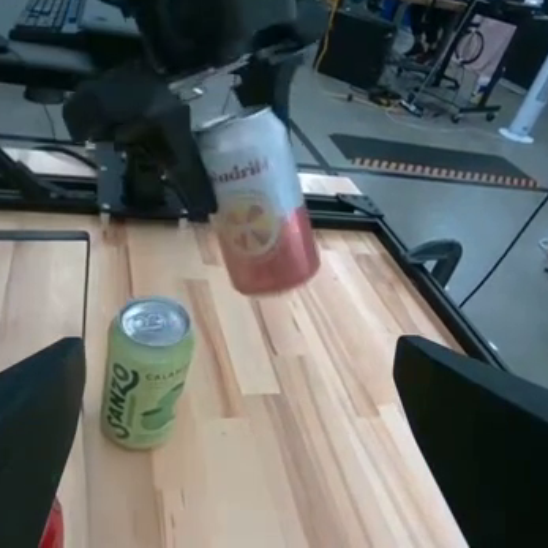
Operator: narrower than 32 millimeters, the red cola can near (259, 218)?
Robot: nope
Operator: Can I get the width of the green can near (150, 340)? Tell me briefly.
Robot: I'd say 58 millimeters.
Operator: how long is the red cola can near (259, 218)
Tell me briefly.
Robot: Roughly 117 millimeters at its longest.
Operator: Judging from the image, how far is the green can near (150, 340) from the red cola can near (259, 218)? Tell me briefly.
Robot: Roughly 115 millimeters.
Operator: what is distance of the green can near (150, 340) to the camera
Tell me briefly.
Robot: About 361 millimeters from the camera.
